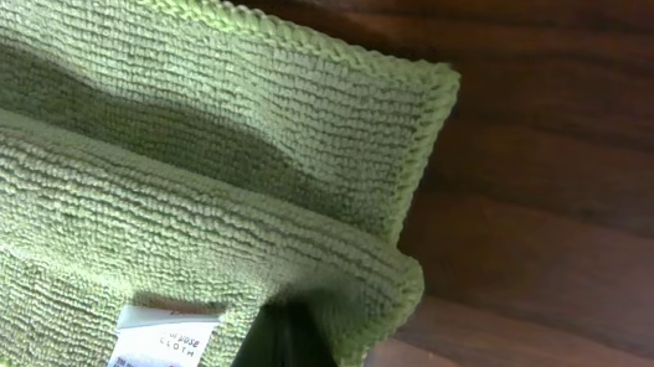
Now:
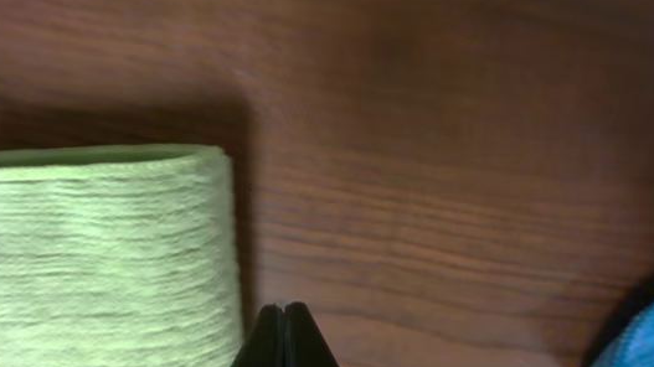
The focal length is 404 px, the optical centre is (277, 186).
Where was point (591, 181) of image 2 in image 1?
out of view
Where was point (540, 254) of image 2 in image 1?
out of view
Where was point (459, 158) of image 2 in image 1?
out of view
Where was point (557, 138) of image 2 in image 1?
out of view
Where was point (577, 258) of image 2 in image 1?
out of view
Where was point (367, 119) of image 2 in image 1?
out of view
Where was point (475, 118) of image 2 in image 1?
out of view
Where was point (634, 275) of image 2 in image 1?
out of view
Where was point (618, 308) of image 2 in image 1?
out of view
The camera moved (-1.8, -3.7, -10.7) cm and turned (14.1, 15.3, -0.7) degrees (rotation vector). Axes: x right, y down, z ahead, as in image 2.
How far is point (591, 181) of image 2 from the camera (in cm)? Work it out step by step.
Same point in image 1: out of view, so can't triangulate
Depth ~ 18.2 cm
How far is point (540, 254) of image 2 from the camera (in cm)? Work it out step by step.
Same point in image 1: out of view, so can't triangulate
Depth ~ 18.6 cm
